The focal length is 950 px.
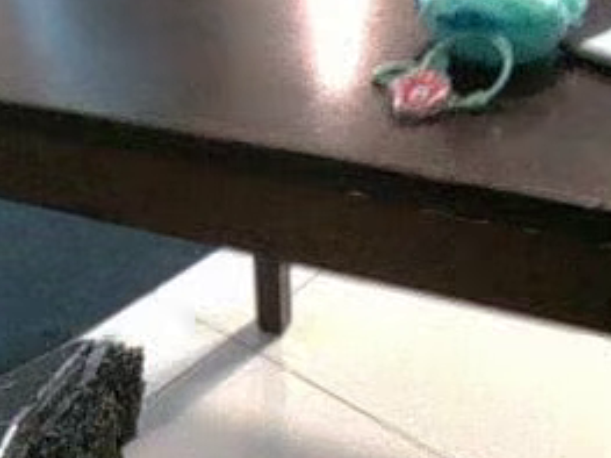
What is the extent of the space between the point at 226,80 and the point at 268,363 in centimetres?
95.6

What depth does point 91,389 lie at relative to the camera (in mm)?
98

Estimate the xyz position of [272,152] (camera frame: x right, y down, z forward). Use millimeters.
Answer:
(-15, -33, 426)

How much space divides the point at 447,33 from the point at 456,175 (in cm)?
10.4

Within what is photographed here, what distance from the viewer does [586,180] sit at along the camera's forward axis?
1.284 feet

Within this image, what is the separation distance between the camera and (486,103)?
45.0 centimetres

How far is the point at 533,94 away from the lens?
460mm

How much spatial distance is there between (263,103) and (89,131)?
8.6cm

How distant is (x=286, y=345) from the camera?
1.432 metres

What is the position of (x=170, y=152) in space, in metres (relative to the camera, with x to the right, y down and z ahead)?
(-0.064, -0.036, 0.450)

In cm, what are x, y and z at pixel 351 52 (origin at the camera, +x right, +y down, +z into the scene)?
(2.4, -9.3, 50.9)

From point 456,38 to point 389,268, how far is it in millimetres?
120

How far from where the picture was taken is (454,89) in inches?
18.23

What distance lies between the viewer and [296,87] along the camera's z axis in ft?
1.560

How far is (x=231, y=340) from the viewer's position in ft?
4.764

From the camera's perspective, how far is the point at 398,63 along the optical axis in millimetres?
494

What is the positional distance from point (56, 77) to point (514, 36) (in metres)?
0.232

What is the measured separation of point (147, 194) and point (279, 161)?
0.085 m
